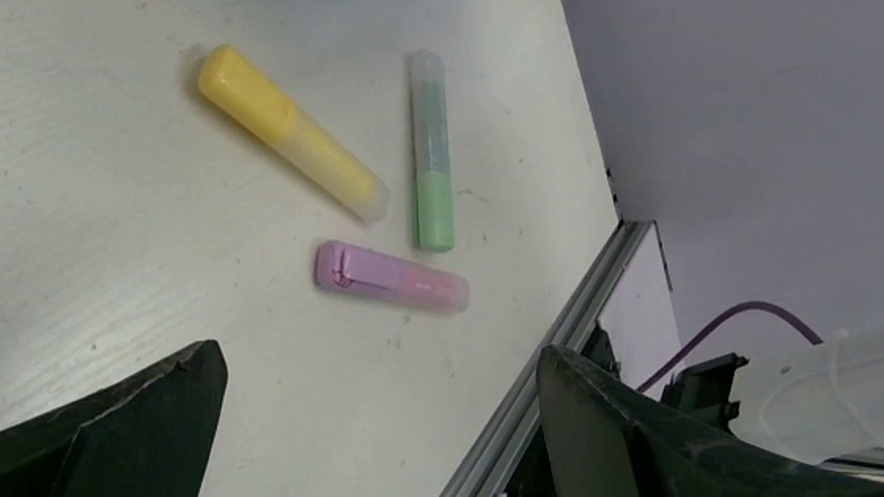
**Question:** The yellow highlighter seen at x=232, y=84 should sit in the middle of the final image. Adding canvas is not allowed, only trimming: which side, right or left?
**Answer:** right

**Question:** To make the yellow highlighter seen at x=232, y=84 bump the green highlighter seen at x=434, y=195 by a sideways shove, should the shove go rightward or leftward, as the camera sees it?
**Answer:** rightward

**Question:** After applying np.flipud to the image, which would appear higher, the yellow highlighter seen at x=232, y=84 or the green highlighter seen at x=434, y=195?
**Answer:** the green highlighter

**Question:** If pixels are streamed from the bottom row upward, does the yellow highlighter seen at x=232, y=84 arrive before the green highlighter seen at x=434, y=195?
**Answer:** no

